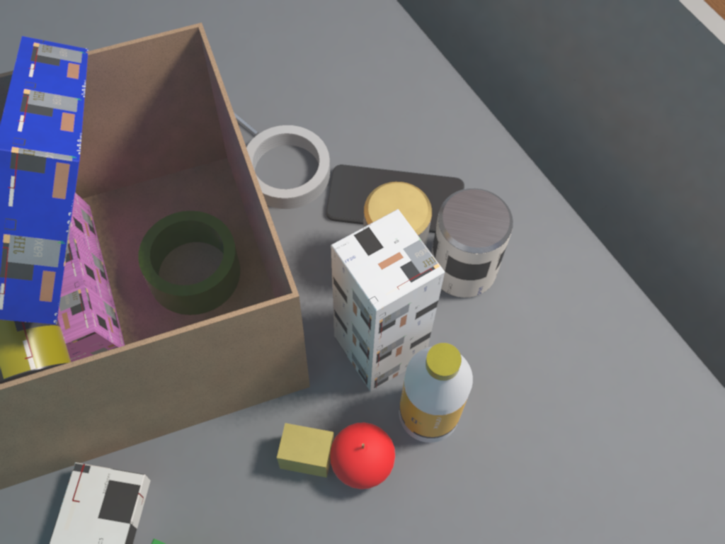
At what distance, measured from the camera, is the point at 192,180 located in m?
0.989

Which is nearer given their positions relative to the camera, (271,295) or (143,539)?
(143,539)

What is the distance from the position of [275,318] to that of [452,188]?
0.351 m

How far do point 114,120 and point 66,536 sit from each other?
0.407 m

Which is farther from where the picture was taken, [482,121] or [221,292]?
[482,121]

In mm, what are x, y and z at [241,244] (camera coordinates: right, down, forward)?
(-133, -31, 953)

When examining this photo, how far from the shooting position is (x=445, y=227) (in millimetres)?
843

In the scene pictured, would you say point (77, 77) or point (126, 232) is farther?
point (126, 232)

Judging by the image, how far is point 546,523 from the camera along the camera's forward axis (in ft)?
2.710

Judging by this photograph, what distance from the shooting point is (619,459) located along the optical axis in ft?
2.804

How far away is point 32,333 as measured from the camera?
2.489 ft

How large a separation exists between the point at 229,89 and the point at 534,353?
1.583ft

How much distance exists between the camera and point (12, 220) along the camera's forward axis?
65.2 centimetres

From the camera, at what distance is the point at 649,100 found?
3.054ft

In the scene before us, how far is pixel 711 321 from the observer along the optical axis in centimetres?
102.8

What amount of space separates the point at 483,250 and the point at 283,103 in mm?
349

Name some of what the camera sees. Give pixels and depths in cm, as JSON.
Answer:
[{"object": "block", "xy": [305, 450], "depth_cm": 81.2}]

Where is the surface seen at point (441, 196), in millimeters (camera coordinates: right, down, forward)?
(89, -85, 978)
